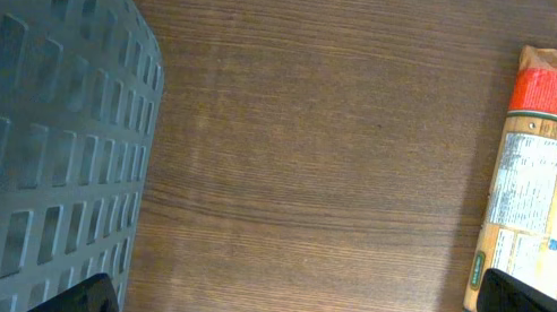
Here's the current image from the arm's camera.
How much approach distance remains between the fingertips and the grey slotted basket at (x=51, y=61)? 108 millimetres
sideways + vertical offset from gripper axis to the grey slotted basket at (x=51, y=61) Left: 120 millimetres; up: 39 millimetres
